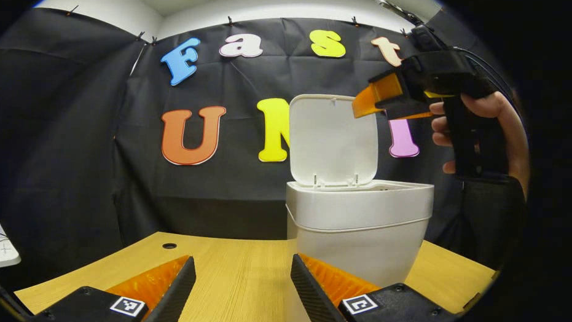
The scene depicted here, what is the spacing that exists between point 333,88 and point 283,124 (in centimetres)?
31.2

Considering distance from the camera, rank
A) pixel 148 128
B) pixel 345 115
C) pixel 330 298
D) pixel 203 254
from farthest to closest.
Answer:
1. pixel 148 128
2. pixel 203 254
3. pixel 345 115
4. pixel 330 298

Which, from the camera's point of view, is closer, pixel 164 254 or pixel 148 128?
pixel 164 254

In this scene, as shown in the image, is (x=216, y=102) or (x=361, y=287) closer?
(x=361, y=287)

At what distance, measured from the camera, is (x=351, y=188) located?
1.188 ft

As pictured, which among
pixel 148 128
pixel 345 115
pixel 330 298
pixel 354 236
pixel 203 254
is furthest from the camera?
pixel 148 128

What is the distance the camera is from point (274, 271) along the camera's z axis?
42.0 cm

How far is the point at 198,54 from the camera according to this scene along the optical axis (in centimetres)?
79.2

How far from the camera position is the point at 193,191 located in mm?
698

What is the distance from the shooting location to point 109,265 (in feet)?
0.884

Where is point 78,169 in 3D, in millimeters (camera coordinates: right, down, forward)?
(-778, 12, 428)

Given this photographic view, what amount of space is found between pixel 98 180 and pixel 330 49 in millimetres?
1282

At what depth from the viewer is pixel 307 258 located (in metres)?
0.139

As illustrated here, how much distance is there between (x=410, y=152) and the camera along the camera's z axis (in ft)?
2.427

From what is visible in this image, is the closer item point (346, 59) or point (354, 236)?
point (354, 236)

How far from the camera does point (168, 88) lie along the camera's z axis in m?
0.753

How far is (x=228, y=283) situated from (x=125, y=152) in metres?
0.764

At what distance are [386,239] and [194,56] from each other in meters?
1.085

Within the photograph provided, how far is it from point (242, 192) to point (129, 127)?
63.5 cm

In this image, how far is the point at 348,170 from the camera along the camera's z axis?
373 millimetres

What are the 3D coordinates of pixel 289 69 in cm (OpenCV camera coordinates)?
(3.7, -47.4, 80.8)

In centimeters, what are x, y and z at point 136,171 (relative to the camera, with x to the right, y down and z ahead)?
(-63.6, 3.6, 66.2)

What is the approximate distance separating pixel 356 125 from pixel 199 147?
60.8 centimetres
